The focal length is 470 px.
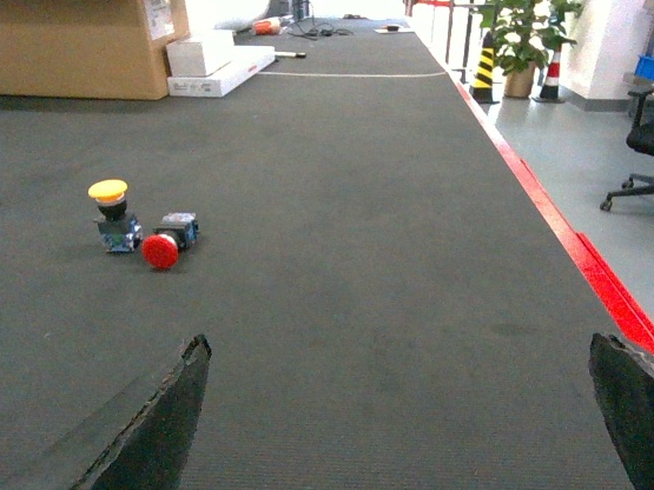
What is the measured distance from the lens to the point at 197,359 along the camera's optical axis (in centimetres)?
9.5

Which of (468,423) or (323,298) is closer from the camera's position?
(468,423)

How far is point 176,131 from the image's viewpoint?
0.967m

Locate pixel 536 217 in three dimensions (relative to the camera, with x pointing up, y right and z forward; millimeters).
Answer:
(38, 287, 631)

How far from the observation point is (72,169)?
79.9 centimetres

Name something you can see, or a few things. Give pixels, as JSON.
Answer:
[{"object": "potted plant", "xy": [523, 10]}]

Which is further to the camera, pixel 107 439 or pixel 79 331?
pixel 79 331

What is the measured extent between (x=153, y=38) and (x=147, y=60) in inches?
2.15

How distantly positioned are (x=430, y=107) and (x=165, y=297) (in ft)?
2.742

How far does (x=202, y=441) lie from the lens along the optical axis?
335mm

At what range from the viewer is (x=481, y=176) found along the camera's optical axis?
2.504ft

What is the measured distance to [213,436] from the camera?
13.29 inches

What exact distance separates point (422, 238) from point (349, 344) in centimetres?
21.9

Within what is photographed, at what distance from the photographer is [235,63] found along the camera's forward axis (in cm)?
136.1

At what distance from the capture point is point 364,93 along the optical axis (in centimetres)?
122.8

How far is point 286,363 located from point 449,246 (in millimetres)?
265

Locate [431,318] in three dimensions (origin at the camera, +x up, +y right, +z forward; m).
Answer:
(-0.070, 0.100, 0.443)

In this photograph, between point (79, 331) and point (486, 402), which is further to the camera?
point (79, 331)
